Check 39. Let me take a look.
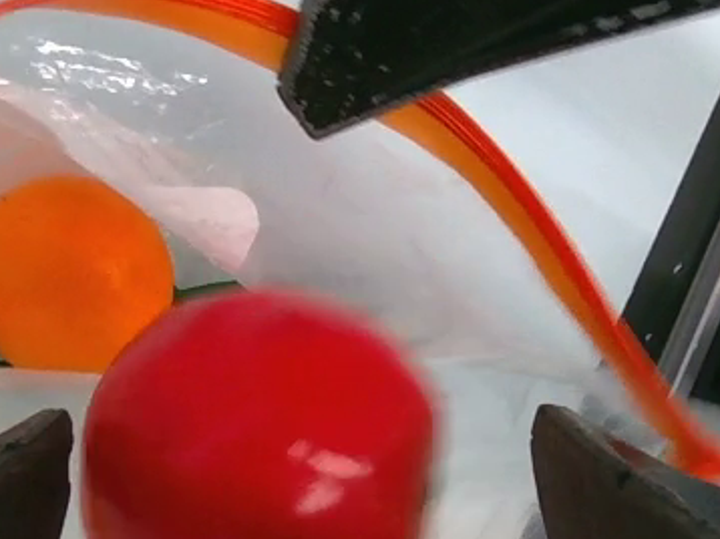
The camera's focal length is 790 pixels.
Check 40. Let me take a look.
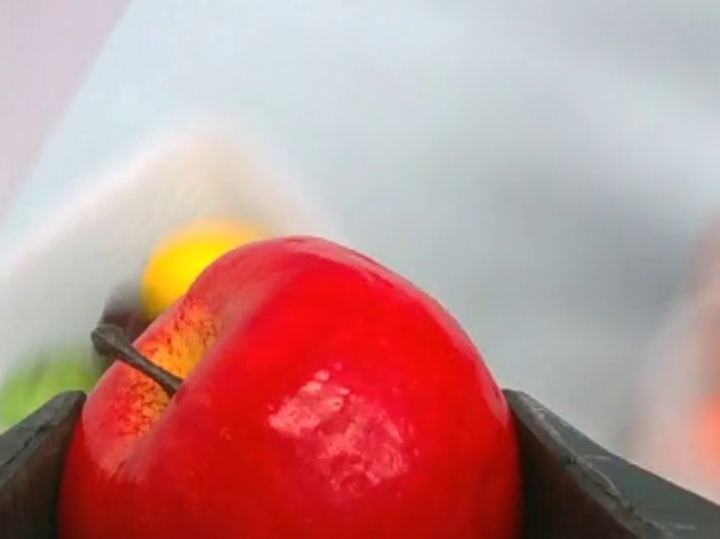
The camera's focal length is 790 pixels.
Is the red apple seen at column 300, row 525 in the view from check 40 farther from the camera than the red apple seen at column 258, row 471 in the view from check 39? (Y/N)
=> N
